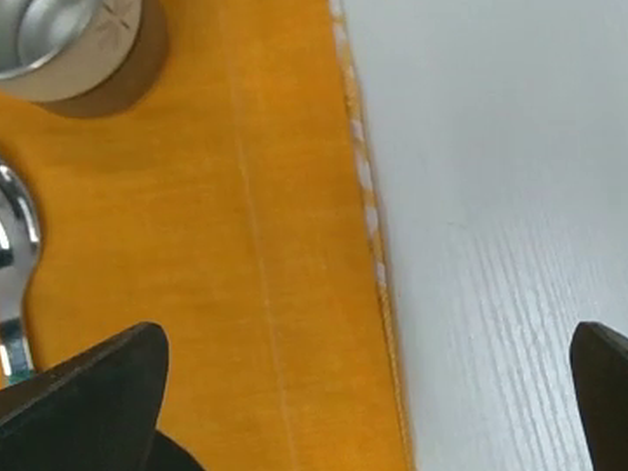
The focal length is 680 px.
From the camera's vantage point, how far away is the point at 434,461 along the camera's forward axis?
28.1cm

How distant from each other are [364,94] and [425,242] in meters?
0.068

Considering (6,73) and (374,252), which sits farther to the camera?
(374,252)

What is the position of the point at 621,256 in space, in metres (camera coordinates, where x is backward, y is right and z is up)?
(-0.278, 0.131, -0.009)

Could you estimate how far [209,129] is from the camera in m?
0.294

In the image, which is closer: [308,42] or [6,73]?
[6,73]

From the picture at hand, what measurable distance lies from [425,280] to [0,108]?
194 mm

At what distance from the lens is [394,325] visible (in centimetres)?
28.5

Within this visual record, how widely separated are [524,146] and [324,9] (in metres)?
0.104

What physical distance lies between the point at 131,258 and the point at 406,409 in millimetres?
131

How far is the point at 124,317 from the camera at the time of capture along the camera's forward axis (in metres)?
0.293

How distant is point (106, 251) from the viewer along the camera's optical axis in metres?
0.295

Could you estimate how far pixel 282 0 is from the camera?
0.295 metres

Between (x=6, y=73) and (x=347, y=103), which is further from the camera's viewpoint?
(x=347, y=103)

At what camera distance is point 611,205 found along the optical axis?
0.919 ft

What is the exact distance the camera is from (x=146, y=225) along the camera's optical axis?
0.294 metres

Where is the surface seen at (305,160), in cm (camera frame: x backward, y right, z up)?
(-28.9, -0.3, 3.1)

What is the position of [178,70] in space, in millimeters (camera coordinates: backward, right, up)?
(-297, -57, 70)

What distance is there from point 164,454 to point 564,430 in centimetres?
16.8

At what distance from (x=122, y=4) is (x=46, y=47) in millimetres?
67

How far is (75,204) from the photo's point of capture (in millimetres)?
297
